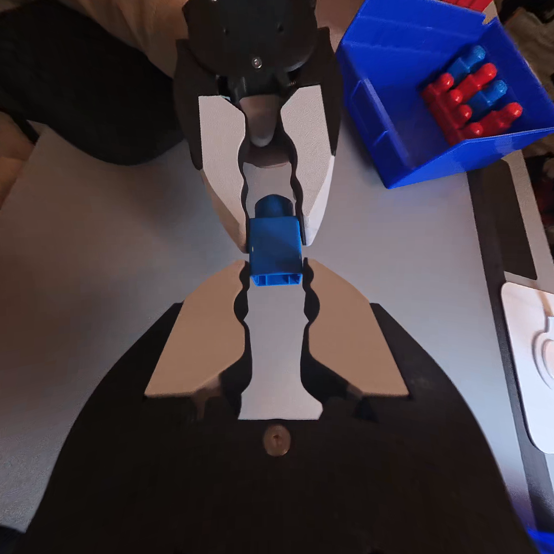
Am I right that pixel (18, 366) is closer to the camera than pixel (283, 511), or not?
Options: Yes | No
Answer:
No
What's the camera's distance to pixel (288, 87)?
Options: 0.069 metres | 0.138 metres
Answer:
0.138 metres
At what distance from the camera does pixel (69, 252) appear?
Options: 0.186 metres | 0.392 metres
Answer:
0.186 metres
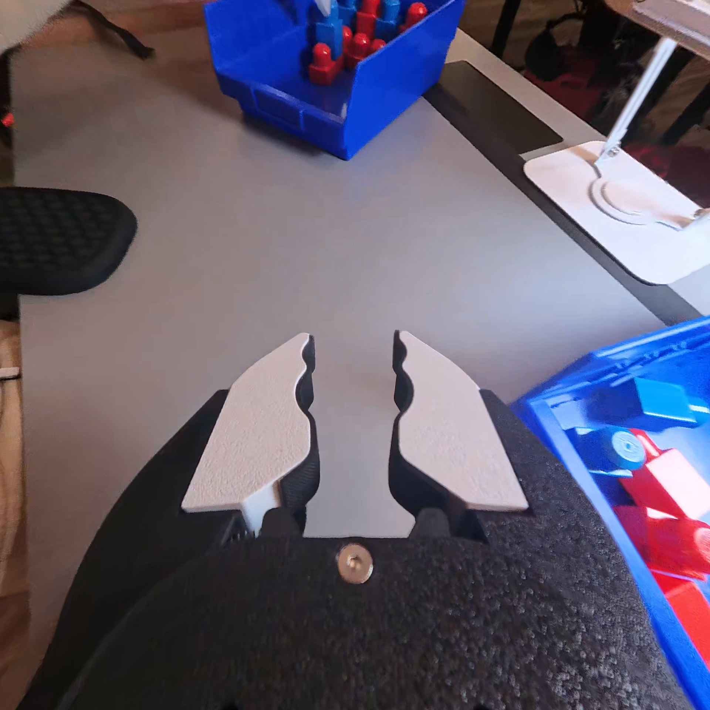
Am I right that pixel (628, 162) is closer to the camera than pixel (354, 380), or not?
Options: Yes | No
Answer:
No
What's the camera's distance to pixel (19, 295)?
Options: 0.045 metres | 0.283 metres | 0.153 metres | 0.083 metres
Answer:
0.283 metres
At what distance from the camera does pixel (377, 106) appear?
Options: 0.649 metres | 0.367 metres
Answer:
0.367 metres
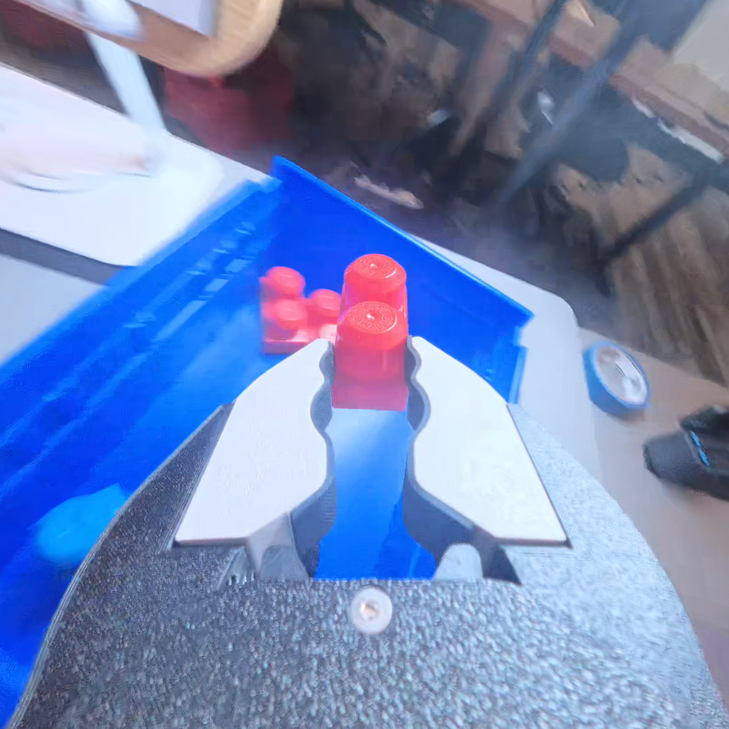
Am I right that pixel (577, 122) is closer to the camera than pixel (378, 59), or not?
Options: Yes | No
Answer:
Yes
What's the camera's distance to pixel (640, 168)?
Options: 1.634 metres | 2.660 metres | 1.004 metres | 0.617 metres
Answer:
1.634 metres
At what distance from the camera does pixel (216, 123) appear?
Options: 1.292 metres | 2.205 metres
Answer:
1.292 metres
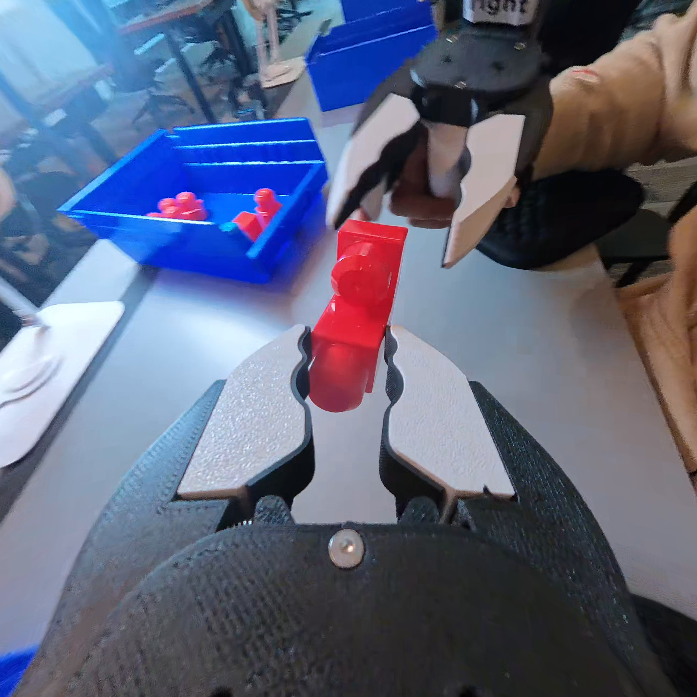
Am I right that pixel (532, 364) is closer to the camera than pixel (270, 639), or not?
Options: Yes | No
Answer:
No
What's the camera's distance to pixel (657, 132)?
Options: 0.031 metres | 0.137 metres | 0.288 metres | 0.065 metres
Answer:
0.288 metres
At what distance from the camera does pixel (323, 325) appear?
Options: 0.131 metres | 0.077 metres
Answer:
0.131 metres
